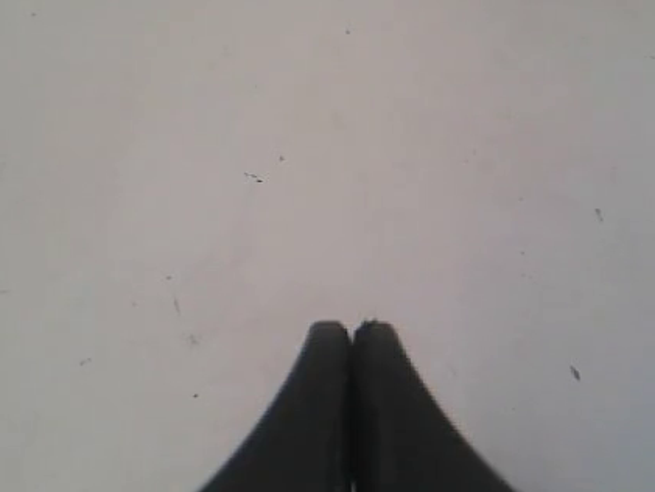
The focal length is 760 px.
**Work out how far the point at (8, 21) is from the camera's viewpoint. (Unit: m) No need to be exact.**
around 0.38 m

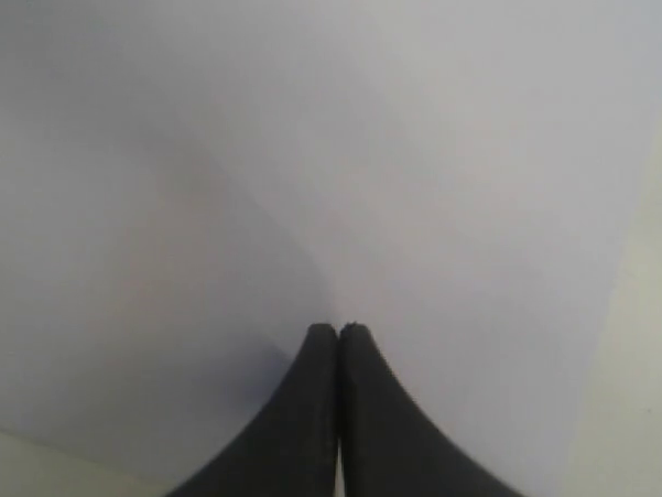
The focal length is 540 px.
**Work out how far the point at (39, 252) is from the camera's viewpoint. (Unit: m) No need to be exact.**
around 0.11 m

